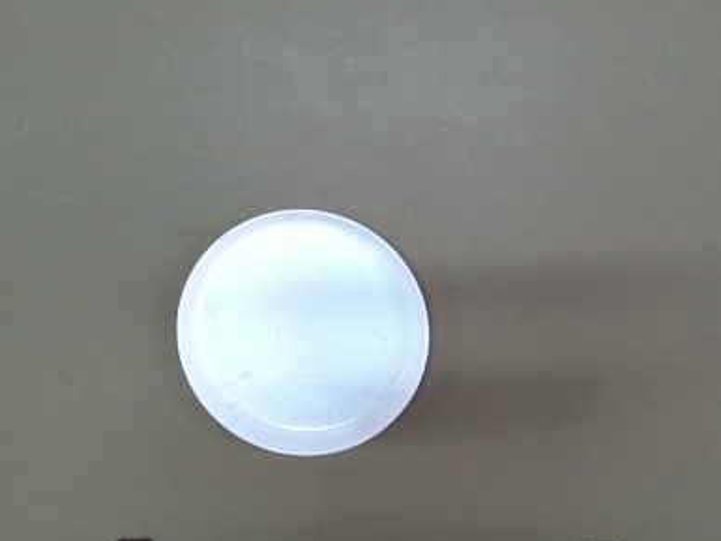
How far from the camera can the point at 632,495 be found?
1.787ft

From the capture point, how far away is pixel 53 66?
0.543 metres

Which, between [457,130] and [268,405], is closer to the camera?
[457,130]

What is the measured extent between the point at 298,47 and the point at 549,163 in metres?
0.198

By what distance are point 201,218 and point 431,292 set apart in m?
0.179

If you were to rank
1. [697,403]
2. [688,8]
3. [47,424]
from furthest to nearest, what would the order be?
1. [47,424]
2. [697,403]
3. [688,8]

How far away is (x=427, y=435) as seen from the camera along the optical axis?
1.817 ft

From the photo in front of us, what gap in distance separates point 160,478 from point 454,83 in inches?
14.81

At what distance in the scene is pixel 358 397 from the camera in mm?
552

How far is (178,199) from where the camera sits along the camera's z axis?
1.798 feet

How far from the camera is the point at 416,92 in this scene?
1.716 ft

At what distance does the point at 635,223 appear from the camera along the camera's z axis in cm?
52.1

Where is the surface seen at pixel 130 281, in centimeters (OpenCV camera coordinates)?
(-17.2, 0.9, 55.9)

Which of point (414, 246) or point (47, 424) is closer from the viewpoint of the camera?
point (414, 246)

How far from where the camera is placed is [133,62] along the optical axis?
1.763 feet

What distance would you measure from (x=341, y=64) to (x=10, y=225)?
0.274 meters

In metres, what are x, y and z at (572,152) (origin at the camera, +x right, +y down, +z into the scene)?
(0.154, -0.086, 0.519)

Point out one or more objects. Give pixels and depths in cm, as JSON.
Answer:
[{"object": "white plate", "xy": [306, 328], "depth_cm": 55.0}]
